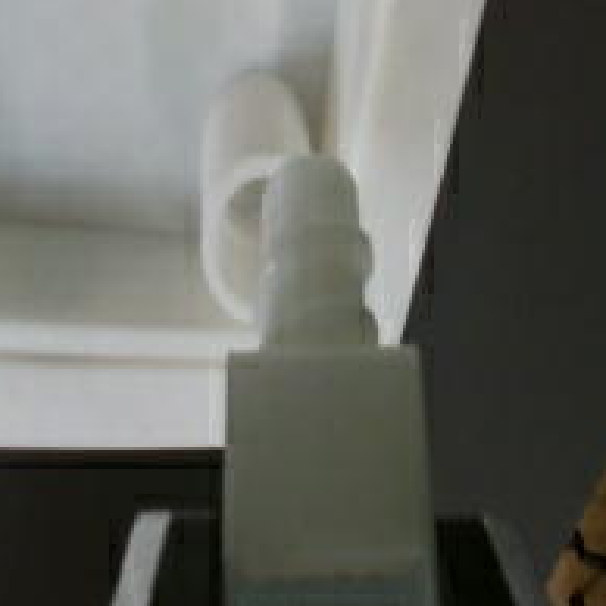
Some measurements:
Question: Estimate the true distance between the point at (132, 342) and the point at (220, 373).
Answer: 27 mm

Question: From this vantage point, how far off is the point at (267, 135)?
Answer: 131 mm

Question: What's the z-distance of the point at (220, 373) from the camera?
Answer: 153 mm

